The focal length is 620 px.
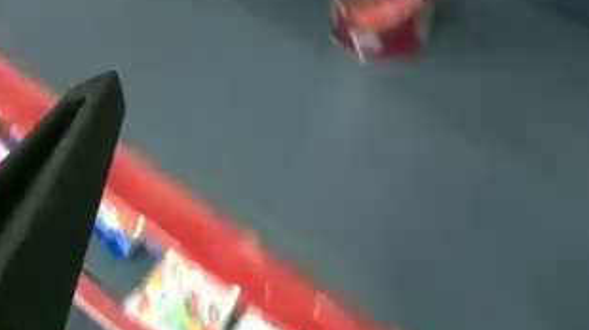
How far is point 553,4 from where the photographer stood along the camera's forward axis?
46.3 centimetres

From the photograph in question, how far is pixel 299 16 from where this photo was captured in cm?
45.3

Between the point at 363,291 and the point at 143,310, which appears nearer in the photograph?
the point at 363,291

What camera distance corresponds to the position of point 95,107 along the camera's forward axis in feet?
0.37

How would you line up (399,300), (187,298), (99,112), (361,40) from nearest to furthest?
1. (99,112)
2. (399,300)
3. (361,40)
4. (187,298)

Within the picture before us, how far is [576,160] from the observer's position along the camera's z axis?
379 mm

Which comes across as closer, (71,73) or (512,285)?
(512,285)

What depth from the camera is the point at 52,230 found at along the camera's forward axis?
0.10 meters

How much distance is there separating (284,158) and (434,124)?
0.323ft

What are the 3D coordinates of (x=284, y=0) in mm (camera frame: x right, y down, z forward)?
(-7, -123, 463)

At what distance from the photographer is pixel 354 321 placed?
0.32 m

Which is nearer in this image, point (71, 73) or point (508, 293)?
point (508, 293)

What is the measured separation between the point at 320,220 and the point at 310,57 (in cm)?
13.1

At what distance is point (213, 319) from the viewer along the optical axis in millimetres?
727

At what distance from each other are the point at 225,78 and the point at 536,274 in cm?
22.3

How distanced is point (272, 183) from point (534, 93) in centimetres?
18.9

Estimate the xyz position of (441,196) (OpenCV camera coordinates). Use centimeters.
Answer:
(8.5, 1.8, 36.0)

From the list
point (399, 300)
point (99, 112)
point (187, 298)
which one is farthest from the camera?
point (187, 298)

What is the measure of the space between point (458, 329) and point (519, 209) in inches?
3.36

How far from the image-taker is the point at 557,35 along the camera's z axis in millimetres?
449

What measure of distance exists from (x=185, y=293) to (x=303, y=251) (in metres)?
0.44

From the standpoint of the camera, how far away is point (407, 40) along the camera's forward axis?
0.41 m

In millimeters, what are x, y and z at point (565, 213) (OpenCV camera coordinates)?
(155, 28, 356)
